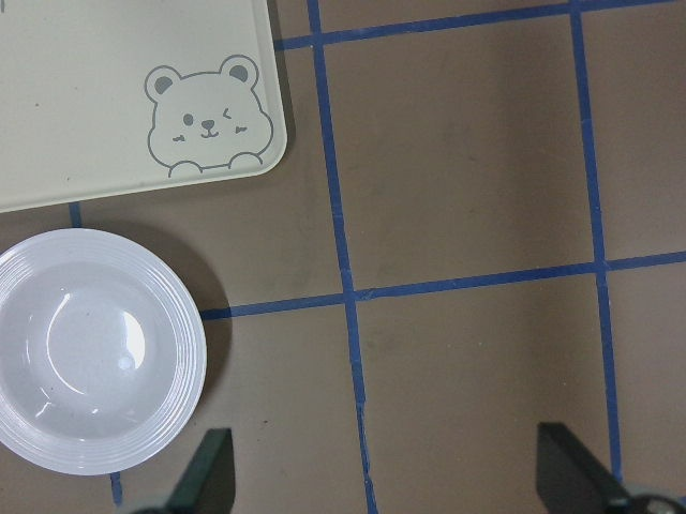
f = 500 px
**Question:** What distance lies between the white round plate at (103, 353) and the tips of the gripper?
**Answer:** 39.6 centimetres.

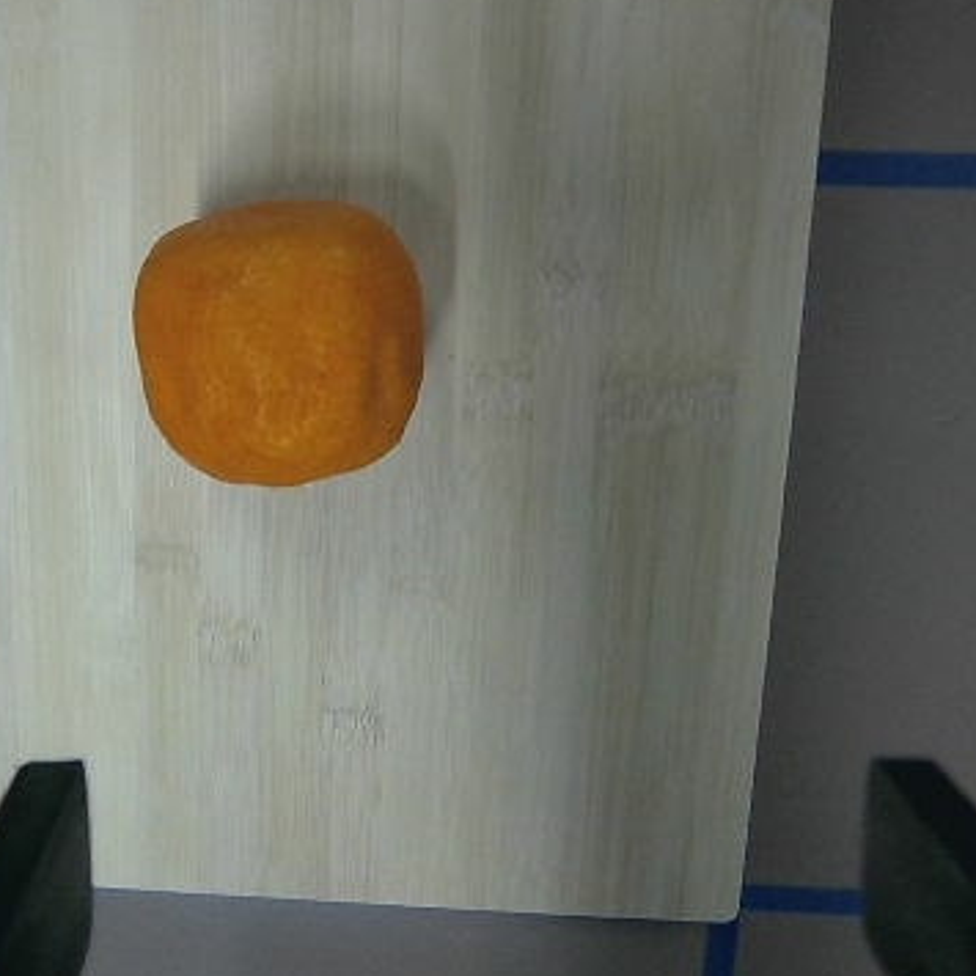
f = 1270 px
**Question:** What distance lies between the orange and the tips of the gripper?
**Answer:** 15.9 centimetres.

